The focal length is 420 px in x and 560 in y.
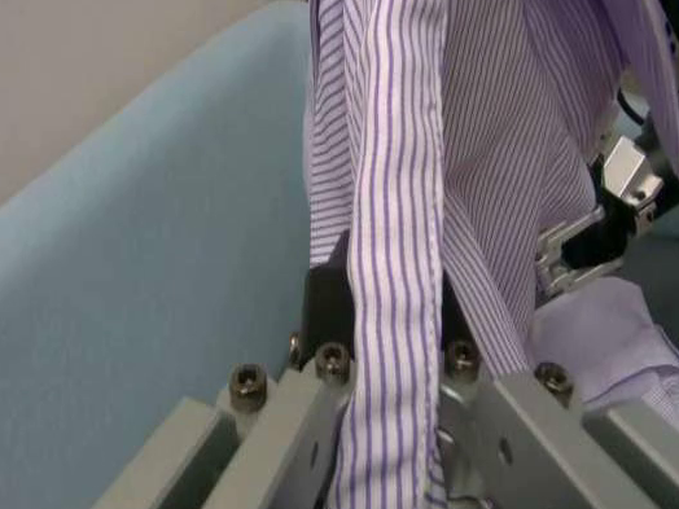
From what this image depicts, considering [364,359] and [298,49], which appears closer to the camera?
[364,359]

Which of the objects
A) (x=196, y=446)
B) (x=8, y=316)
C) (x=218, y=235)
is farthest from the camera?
(x=218, y=235)

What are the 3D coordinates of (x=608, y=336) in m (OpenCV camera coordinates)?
(0.289, 0.066, 0.459)

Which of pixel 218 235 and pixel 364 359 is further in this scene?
pixel 218 235

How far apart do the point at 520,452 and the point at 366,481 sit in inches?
1.26

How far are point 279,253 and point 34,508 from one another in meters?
0.415

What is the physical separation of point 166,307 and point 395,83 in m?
0.503

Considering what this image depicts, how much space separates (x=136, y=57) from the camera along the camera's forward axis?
62.7 cm

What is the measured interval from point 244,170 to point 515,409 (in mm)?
607

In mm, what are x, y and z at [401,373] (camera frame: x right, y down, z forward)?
(14, 21, 97)

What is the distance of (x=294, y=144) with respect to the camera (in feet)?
2.407

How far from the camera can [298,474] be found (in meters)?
0.076

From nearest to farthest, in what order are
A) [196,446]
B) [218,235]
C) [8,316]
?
[196,446], [8,316], [218,235]

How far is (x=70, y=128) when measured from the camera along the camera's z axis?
0.551 meters

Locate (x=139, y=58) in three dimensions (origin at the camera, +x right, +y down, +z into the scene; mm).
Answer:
(-305, -222, 630)

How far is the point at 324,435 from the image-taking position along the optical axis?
0.088 metres

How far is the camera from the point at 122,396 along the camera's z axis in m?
0.494

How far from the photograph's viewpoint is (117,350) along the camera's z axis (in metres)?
0.489

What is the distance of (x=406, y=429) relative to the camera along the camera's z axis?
9.4cm

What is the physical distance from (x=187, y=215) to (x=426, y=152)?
0.514 m

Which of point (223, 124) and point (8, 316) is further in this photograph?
point (223, 124)

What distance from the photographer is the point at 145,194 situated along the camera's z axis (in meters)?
0.521

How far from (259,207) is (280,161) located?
3.03 inches
